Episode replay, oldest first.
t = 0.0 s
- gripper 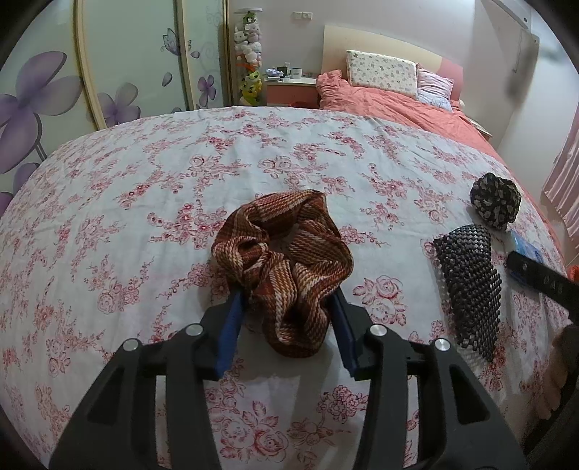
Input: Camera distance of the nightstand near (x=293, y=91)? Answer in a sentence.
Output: The camera sees the nightstand near (x=293, y=91) at a depth of 1541 millimeters.
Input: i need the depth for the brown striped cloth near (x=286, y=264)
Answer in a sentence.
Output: The scene depth at the brown striped cloth near (x=286, y=264) is 108 millimeters.
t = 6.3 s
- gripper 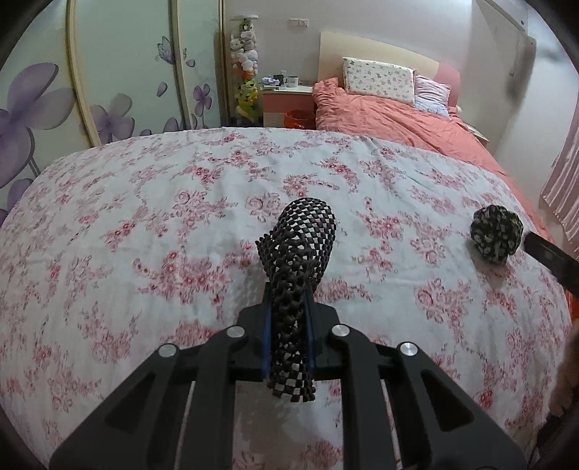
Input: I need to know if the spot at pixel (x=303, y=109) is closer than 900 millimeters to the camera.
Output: No.
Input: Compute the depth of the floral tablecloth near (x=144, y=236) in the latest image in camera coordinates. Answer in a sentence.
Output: In camera coordinates, the floral tablecloth near (x=144, y=236) in the latest image has a depth of 171 millimeters.
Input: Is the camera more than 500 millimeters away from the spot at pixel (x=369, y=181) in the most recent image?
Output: No.
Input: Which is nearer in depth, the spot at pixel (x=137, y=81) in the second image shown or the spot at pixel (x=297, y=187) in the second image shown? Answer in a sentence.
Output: Between the spot at pixel (x=137, y=81) in the second image shown and the spot at pixel (x=297, y=187) in the second image shown, the one closer to the camera is the spot at pixel (x=297, y=187) in the second image shown.
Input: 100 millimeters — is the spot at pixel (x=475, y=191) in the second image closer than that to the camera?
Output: No.
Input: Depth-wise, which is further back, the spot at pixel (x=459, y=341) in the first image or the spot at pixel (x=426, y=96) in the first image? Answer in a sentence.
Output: Comparing how far the spot at pixel (x=459, y=341) in the first image and the spot at pixel (x=426, y=96) in the first image are from the camera, the farther is the spot at pixel (x=426, y=96) in the first image.
